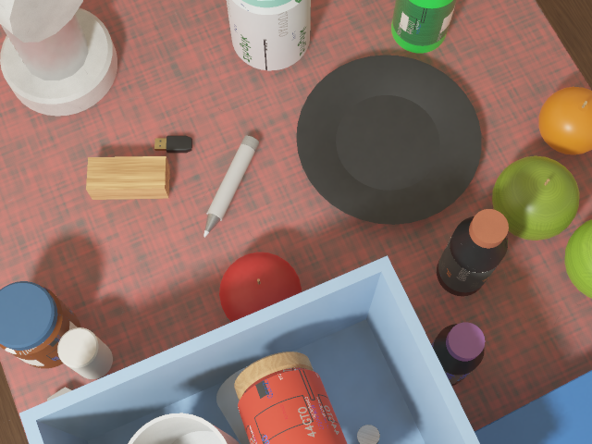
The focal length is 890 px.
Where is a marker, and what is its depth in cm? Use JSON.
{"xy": [230, 182], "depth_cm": 87.7}
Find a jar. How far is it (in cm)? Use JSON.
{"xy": [286, 402], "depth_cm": 67.1}
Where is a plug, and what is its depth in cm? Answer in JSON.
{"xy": [174, 144], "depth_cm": 89.8}
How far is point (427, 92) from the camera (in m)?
0.91
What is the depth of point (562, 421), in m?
0.75
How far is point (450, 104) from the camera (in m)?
0.91
